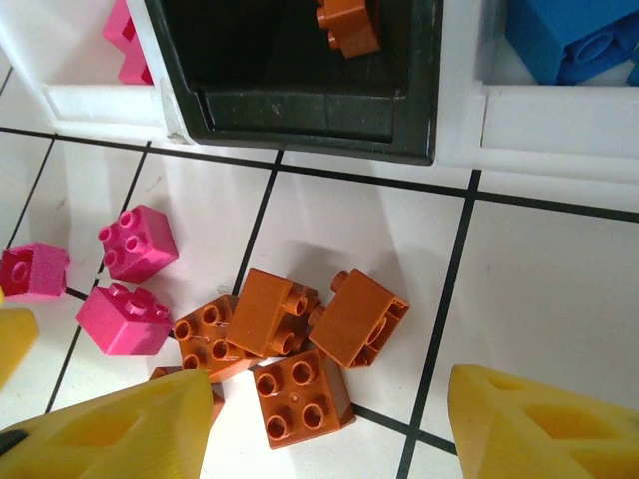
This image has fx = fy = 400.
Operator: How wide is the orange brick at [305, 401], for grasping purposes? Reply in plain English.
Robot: Probably around 3.5 centimetres.
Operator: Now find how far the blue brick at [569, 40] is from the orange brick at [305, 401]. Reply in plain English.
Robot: Estimated: 16.1 centimetres.
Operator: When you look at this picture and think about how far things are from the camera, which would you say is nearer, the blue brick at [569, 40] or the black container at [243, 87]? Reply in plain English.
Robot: Going with the blue brick.
